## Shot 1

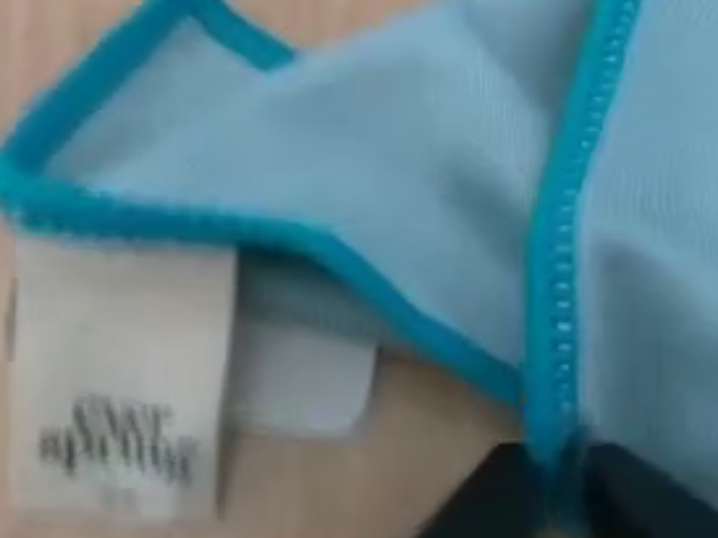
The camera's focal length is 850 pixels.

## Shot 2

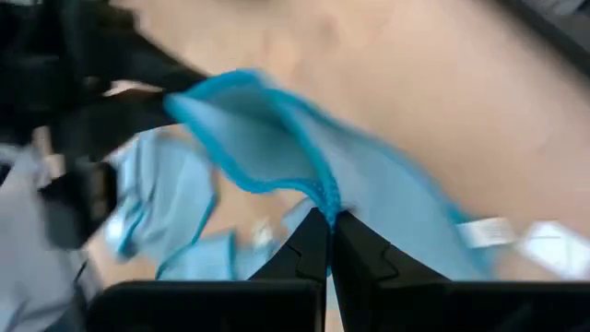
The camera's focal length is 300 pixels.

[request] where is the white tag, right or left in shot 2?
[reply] right
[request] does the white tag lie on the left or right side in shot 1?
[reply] left
